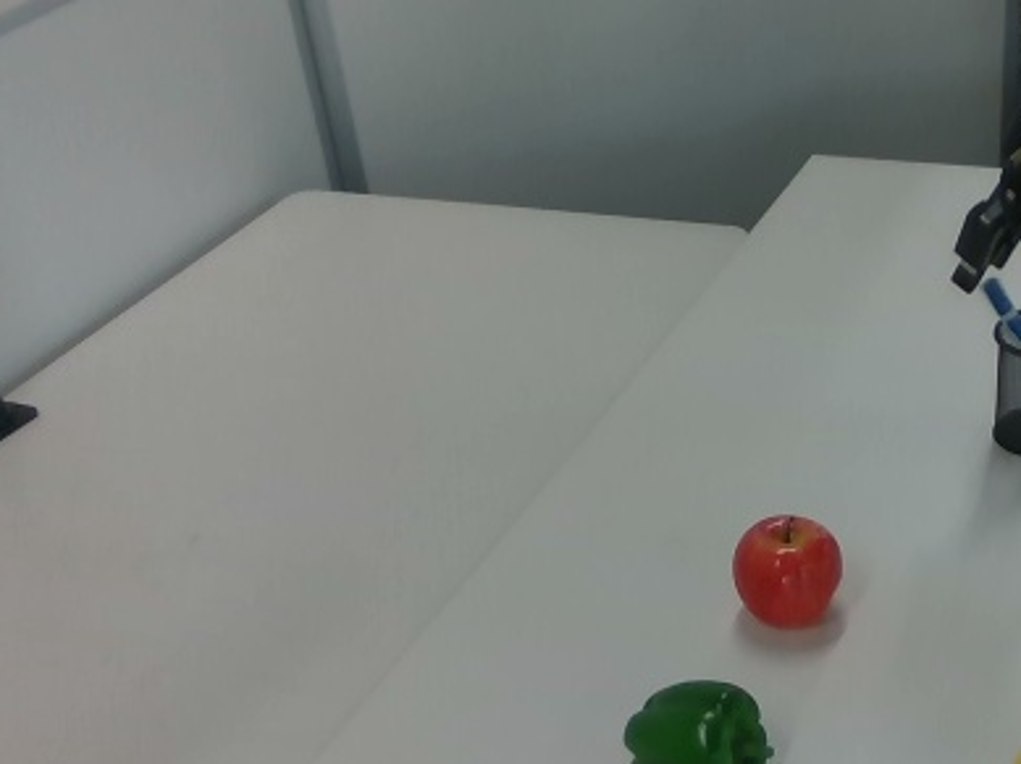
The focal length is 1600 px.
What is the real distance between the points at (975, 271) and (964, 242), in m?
0.04
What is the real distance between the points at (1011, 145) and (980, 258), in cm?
9.1
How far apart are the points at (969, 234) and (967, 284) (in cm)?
7.0
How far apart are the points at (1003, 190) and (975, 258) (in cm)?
6.0
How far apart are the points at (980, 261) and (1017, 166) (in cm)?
8.1
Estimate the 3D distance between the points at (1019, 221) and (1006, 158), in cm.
5.7
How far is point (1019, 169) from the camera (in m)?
1.21
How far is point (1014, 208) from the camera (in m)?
1.23
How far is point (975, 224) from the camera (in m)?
1.23
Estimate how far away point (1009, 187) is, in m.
1.22
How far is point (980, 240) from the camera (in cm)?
123.6
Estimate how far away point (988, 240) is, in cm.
122.8
